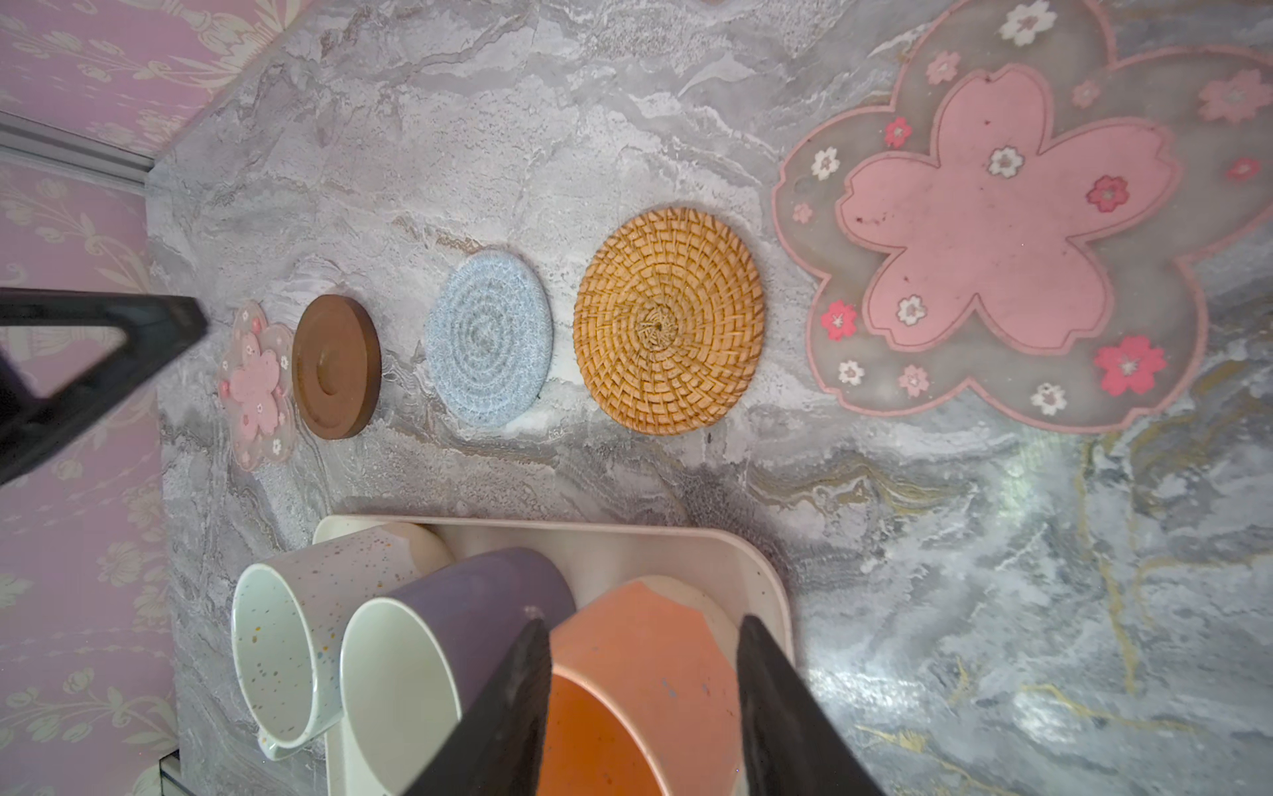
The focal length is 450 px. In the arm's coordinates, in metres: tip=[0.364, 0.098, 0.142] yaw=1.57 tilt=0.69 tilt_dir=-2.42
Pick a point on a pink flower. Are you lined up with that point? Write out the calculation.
Pink flower: at (1129, 360)
Spot straight below the gripper: (768, 511)
Gap right in the picture ≈ 0.120 m
Gap up in the picture ≈ 0.060 m
Picture right, in the arm's axes = (cos(yaw), sin(yaw)) = (cos(1.57), sin(1.57)) = (0.001, 1.000)
Picture up, in the arm's axes = (-sin(yaw), cos(yaw)) = (-1.000, 0.001)
Move = gap right × picture right + gap up × picture up = 0.120 × (0.001, 1.000) + 0.060 × (-1.000, 0.001) = (-0.060, 0.120) m
New position = tip + move = (0.364, 0.098) + (-0.060, 0.120) = (0.304, 0.218) m
Distance to move = √((-0.060)² + 0.120²) = 0.134 m
Lined up (within 0.02 m)? 0.134 ≥ 0.02, so no
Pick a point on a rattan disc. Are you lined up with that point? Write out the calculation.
Rattan disc: at (669, 305)
Spot straight below the gripper: (768, 511)
Gap right in the picture ≈ -0.046 m
Gap up in the picture ≈ 0.093 m
Picture right, in the arm's axes = (cos(yaw), sin(yaw)) = (cos(1.57), sin(1.57)) = (0.001, 1.000)
Picture up, in the arm's axes = (-sin(yaw), cos(yaw)) = (-1.000, 0.001)
Move = gap right × picture right + gap up × picture up = -0.046 × (0.001, 1.000) + 0.093 × (-1.000, 0.001) = (-0.093, -0.046) m
New position = tip + move = (0.364, 0.098) + (-0.093, -0.046) = (0.271, 0.052) m
Distance to move = √((-0.093)² + (-0.046)²) = 0.104 m
Lined up (within 0.02 m)? 0.104 ≥ 0.02, so no
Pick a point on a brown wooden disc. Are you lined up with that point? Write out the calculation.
Brown wooden disc: at (338, 343)
Spot straight below the gripper: (768, 511)
Gap right in the picture ≈ -0.335 m
Gap up in the picture ≈ 0.092 m
Picture right, in the arm's axes = (cos(yaw), sin(yaw)) = (cos(1.57), sin(1.57)) = (0.001, 1.000)
Picture up, in the arm's axes = (-sin(yaw), cos(yaw)) = (-1.000, 0.001)
Move = gap right × picture right + gap up × picture up = -0.335 × (0.001, 1.000) + 0.092 × (-1.000, 0.001) = (-0.092, -0.335) m
New position = tip + move = (0.364, 0.098) + (-0.092, -0.335) = (0.272, -0.237) m
Distance to move = √((-0.092)² + (-0.335)²) = 0.347 m
Lined up (within 0.02 m)? 0.347 ≥ 0.02, so no
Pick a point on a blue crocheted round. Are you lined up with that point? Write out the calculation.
Blue crocheted round: at (488, 330)
Spot straight below the gripper: (768, 511)
Gap right in the picture ≈ -0.171 m
Gap up in the picture ≈ 0.091 m
Picture right, in the arm's axes = (cos(yaw), sin(yaw)) = (cos(1.57), sin(1.57)) = (0.001, 1.000)
Picture up, in the arm's axes = (-sin(yaw), cos(yaw)) = (-1.000, 0.001)
Move = gap right × picture right + gap up × picture up = -0.171 × (0.001, 1.000) + 0.091 × (-1.000, 0.001) = (-0.091, -0.171) m
New position = tip + move = (0.364, 0.098) + (-0.091, -0.171) = (0.273, -0.073) m
Distance to move = √((-0.091)² + (-0.171)²) = 0.194 m
Lined up (within 0.02 m)? 0.194 ≥ 0.02, so no
